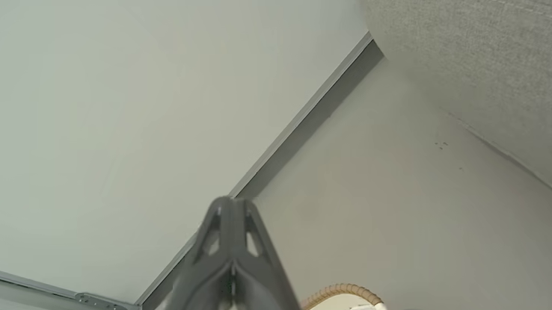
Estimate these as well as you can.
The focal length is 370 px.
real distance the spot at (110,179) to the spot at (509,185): 73.4 cm
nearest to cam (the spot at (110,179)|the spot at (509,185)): The spot at (509,185)
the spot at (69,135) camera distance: 71.1 cm
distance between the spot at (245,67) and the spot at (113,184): 39.0 cm
